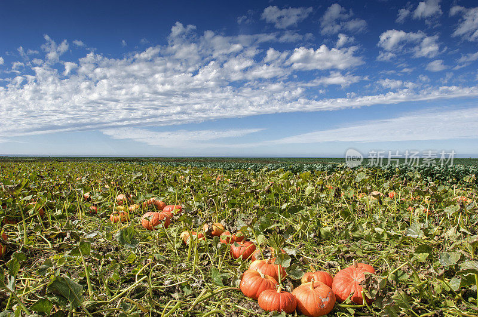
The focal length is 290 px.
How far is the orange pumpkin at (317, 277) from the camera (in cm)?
253.1
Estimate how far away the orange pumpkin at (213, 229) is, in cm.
354.0
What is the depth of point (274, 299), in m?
2.172
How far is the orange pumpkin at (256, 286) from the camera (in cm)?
240.8
